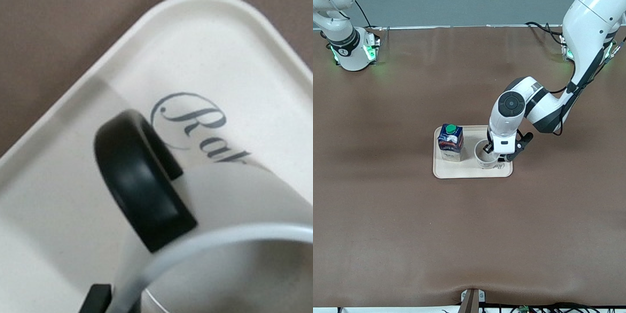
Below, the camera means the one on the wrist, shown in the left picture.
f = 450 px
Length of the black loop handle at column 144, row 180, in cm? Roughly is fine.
About 4 centimetres.
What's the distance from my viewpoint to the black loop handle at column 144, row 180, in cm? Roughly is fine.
About 12 centimetres.
